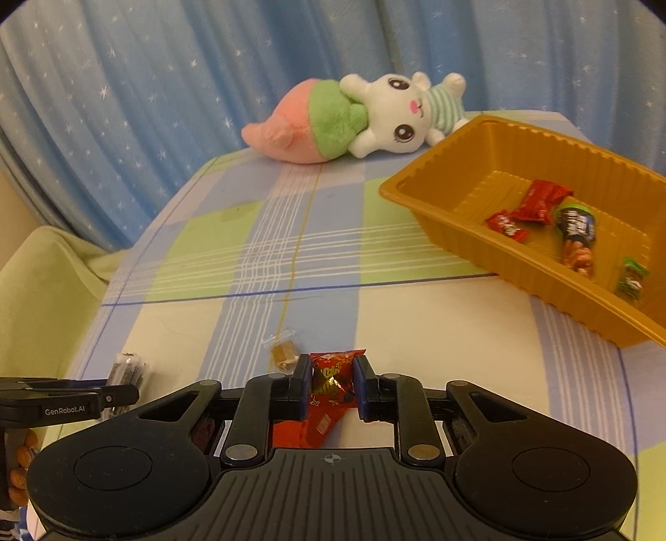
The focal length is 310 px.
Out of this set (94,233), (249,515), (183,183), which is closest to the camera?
(249,515)

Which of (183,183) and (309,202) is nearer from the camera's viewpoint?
(309,202)

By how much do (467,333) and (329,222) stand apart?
8.11 inches

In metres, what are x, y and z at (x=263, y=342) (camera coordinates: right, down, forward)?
(-0.061, 0.049, 0.275)

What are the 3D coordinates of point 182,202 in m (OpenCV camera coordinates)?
(-0.292, -0.170, 0.552)

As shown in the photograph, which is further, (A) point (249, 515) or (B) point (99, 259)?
(B) point (99, 259)

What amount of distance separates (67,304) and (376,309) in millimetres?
1235

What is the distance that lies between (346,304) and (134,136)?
2.722ft

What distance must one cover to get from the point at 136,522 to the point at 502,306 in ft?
0.848

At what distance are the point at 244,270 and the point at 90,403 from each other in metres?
0.223

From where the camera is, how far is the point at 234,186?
51.4 centimetres

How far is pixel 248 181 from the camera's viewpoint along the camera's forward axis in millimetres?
508

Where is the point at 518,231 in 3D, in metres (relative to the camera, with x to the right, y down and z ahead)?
(0.172, -0.052, 0.246)

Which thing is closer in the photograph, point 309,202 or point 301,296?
point 301,296

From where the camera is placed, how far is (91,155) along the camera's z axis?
758mm

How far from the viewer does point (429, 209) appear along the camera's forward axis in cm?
22.3

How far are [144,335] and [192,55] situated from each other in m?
0.613

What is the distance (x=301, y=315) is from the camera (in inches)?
11.10

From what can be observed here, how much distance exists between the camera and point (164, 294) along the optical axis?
1.214 feet

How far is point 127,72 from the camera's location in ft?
1.743

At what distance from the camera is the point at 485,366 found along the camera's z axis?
20.1 centimetres

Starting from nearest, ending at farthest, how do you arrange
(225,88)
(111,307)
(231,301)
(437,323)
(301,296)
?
(437,323), (301,296), (231,301), (111,307), (225,88)

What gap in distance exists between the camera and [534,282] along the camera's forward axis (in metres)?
0.199
